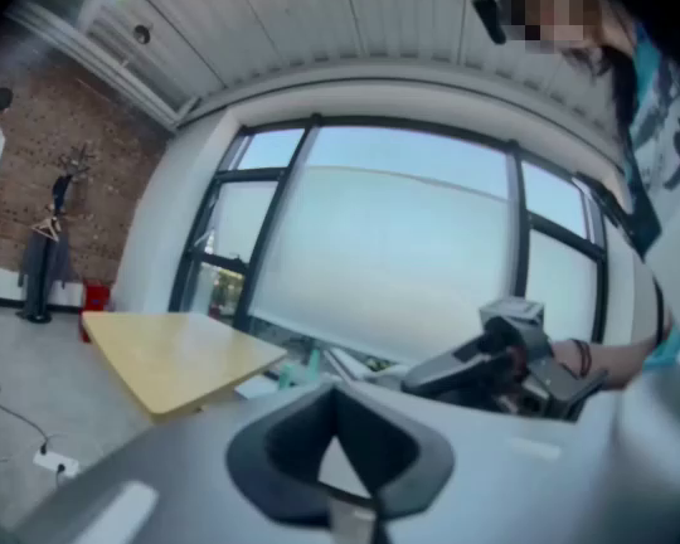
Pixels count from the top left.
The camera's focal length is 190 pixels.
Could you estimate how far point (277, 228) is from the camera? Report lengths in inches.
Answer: 57.1 in.
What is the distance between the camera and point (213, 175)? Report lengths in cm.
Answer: The camera is 170.1 cm from point (213, 175).
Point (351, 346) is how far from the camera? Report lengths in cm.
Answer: Its depth is about 117.8 cm.
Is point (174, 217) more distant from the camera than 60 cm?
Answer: yep
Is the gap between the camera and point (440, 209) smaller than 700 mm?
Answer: nope
